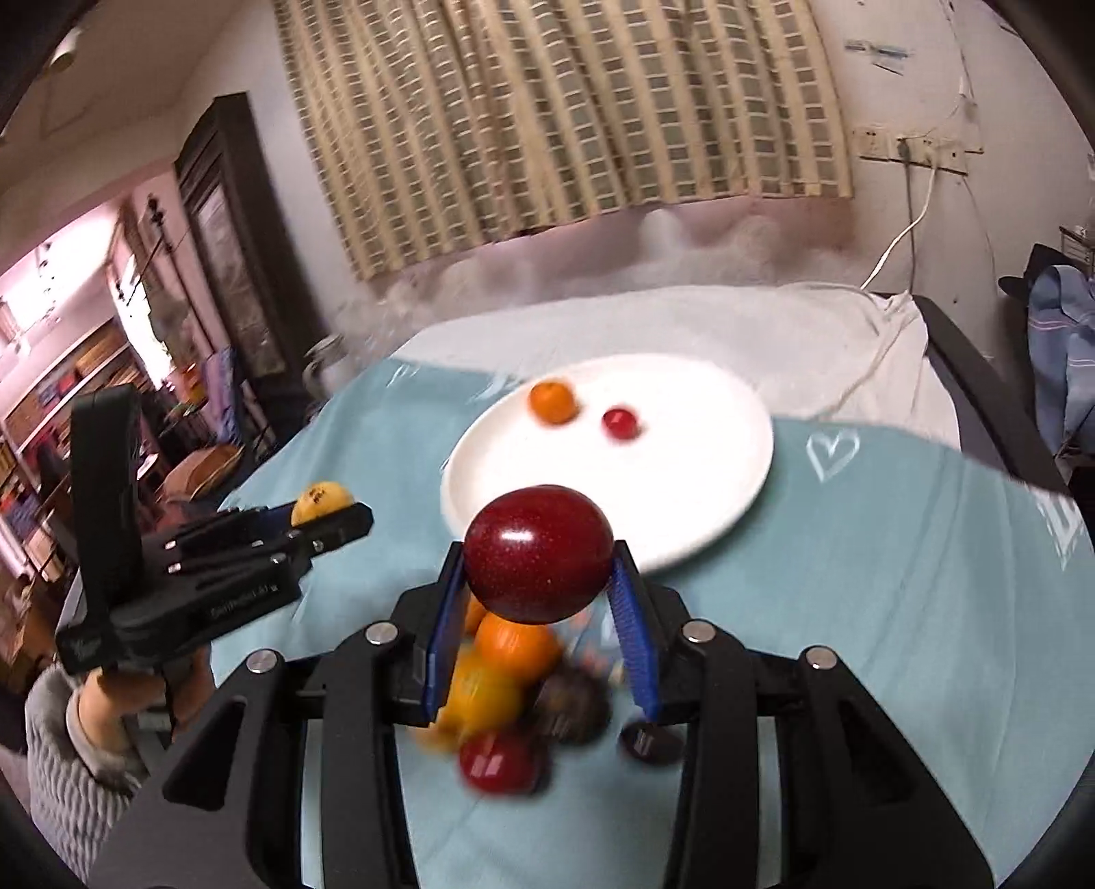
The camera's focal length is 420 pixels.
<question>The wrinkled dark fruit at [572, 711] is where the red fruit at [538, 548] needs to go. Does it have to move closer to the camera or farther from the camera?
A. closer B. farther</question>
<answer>B</answer>
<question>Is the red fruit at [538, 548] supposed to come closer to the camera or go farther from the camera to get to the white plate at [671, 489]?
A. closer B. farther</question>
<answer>B</answer>
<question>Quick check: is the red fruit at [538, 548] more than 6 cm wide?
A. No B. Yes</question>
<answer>A</answer>
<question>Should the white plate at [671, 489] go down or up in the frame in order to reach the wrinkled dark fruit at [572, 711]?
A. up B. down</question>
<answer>B</answer>
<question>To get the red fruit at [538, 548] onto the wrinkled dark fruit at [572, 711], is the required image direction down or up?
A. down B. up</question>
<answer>A</answer>
